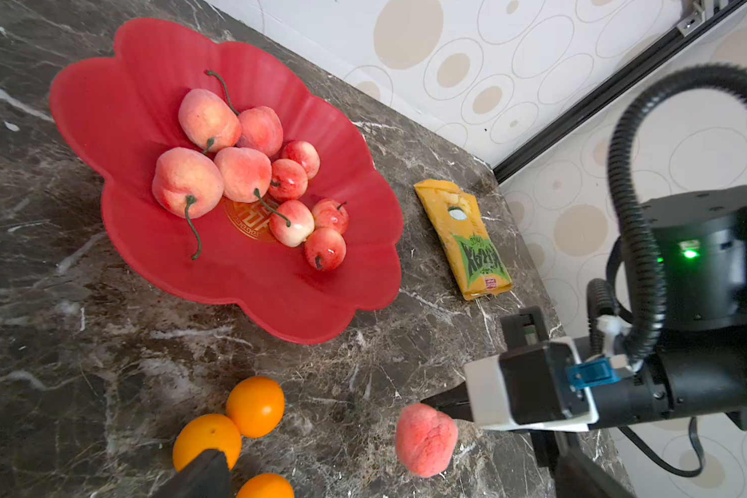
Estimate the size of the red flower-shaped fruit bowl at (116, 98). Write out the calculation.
Real size ≈ 24.0 cm
Edge pixels: (137, 19), (326, 340)
Size in the image = √((326 - 137)² + (340 - 19)²) = 373 px
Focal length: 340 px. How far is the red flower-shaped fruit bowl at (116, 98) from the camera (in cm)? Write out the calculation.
Depth = focal length × real size / size in the image = 340 × 24.0 / 373 = 21.9 cm
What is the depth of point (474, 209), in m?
0.574
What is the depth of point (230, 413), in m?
0.199
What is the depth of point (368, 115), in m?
0.501
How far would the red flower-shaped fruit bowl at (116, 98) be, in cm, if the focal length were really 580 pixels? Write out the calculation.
Depth = focal length × real size / size in the image = 580 × 24.0 / 373 = 37.3 cm
